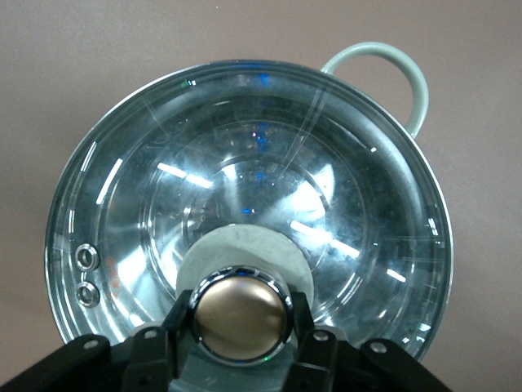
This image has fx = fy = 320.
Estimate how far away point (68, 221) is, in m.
0.18
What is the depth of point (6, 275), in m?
0.34
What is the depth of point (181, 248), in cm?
21.3
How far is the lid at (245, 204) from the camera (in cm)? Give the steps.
Real size ≈ 22.6 cm
Endpoints: (55, 195), (446, 214)
Size in the image = √((446 - 55)² + (214 - 195)²) = 391 px
Distance from the camera = focal length × real size / size in the image = 320 × 22.6 / 391 = 18.5 cm
